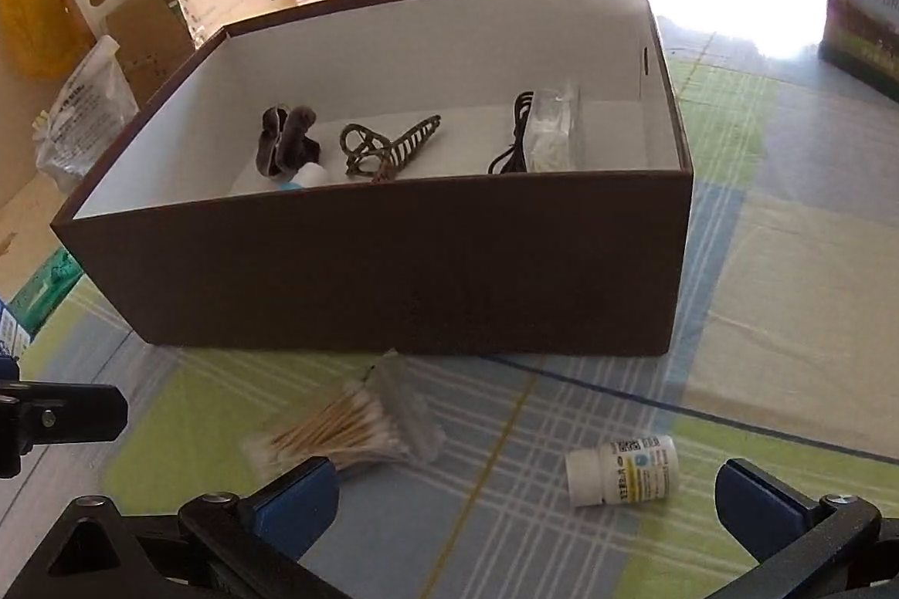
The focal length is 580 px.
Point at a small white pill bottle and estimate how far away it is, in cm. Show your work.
Location: (622, 471)
Edges: (566, 480), (677, 465)
Span in the image = sqrt((677 - 566)^2 + (480 - 465)^2) = 112 px
Actual span ≈ 4.8 cm
Distance from the camera = focal length * actual span / span in the image = 580 * 4.8 / 112 = 24.9 cm
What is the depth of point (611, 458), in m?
0.239
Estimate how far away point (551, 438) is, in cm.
27.8
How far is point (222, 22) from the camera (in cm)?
99.2
